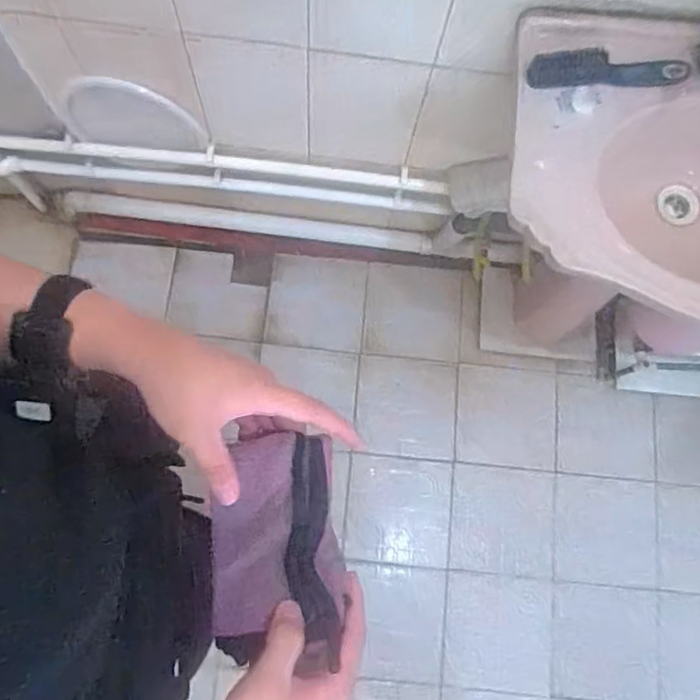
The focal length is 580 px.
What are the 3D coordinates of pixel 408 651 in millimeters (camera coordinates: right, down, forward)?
(127, 661, 1257)

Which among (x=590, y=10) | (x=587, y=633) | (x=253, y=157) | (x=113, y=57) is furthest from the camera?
(x=587, y=633)

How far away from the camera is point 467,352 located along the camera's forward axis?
4.626ft

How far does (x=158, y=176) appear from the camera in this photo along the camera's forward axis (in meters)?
1.218

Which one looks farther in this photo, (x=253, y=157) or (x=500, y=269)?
(x=500, y=269)

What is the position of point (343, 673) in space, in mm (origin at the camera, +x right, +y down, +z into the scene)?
(-4, 204, 360)

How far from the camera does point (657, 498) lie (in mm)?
1339

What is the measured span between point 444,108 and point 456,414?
690 mm

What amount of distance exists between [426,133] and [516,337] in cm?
56.4

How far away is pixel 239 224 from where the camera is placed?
4.633 ft

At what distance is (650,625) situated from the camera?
1268mm

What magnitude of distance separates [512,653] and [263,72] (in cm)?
125.7

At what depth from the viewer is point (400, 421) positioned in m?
1.378

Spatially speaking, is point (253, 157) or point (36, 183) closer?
point (253, 157)

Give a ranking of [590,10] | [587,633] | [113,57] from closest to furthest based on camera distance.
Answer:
[590,10] < [113,57] < [587,633]

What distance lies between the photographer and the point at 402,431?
137.5 cm

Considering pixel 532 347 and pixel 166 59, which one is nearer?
pixel 166 59

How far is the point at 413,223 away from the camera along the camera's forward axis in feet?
4.585

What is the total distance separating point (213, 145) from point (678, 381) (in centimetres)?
111.9

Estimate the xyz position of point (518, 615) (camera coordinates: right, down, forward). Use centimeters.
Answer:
(37.4, 59.1, 128.0)

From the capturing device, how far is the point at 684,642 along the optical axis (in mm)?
1264

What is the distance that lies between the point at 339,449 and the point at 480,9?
0.916m

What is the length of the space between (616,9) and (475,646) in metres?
1.195
